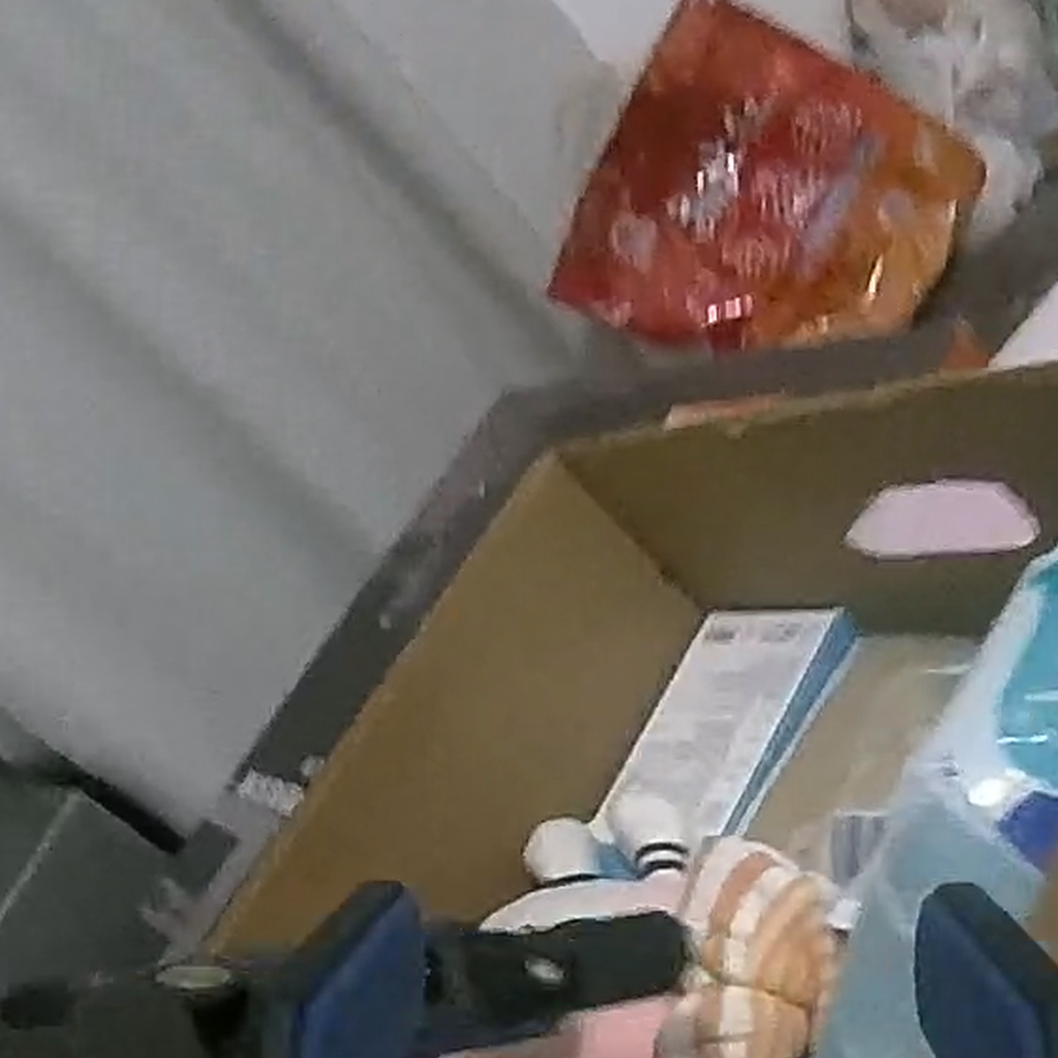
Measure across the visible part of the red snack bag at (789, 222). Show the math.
Physical size ≈ 41.6 cm
Edge pixels: (609, 132), (930, 292)
Size in pixels = √((930 - 609)² + (292 - 132)²) = 359 px
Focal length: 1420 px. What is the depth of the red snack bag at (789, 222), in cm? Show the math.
Depth = focal length · physical size / size in pixels = 1420 · 41.6 / 359 = 164.5 cm
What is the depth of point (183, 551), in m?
1.484
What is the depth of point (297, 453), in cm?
160.0
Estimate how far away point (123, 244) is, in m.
1.458
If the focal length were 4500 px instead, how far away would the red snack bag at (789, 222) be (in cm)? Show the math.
Depth = focal length · physical size / size in pixels = 4500 · 41.6 / 359 = 521.4 cm
